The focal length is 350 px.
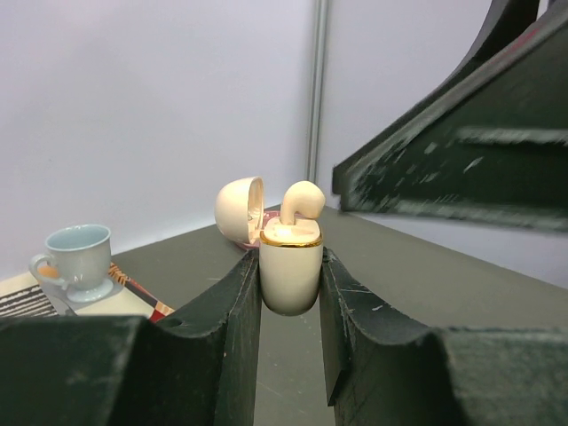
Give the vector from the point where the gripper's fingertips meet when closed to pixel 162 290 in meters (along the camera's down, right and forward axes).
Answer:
(0.105, -0.203, 0.405)

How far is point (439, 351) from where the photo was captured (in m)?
0.033

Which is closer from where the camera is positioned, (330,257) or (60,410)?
(60,410)

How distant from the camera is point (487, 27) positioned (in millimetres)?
147

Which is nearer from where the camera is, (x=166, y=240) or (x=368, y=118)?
(x=166, y=240)

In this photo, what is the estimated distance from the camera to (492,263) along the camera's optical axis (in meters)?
0.689

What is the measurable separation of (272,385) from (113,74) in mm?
562

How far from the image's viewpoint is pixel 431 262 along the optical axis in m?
0.686

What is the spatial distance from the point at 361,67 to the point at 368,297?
0.868 m

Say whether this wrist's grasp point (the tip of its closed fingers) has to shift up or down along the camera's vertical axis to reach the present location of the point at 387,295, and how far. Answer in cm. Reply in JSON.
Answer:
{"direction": "down", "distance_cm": 11.5}

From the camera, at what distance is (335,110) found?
94.1cm

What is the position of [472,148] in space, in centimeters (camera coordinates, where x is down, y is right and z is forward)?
(-1.7, 4.9, 9.2)

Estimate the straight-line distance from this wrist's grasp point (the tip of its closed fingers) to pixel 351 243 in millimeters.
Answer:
617

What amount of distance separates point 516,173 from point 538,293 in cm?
64.4

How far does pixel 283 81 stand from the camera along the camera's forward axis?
88.0cm

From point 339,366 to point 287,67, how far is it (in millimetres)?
895

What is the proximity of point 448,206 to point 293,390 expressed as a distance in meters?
0.361

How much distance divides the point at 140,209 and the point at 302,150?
0.488m

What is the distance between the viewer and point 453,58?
2.304ft

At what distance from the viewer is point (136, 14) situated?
0.597 meters

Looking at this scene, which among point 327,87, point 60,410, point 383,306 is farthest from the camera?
point 327,87

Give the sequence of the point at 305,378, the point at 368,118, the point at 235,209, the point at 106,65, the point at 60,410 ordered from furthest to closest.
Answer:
1. the point at 368,118
2. the point at 106,65
3. the point at 305,378
4. the point at 235,209
5. the point at 60,410

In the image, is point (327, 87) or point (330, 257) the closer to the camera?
point (330, 257)

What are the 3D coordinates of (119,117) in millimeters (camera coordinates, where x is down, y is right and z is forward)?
(-174, -307, 625)

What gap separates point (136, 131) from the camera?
65.3 centimetres

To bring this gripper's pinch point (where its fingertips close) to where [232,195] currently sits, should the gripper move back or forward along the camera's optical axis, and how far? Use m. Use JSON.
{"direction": "back", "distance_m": 0.034}

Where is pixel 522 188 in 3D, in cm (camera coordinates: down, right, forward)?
(-0.7, 6.2, 9.1)
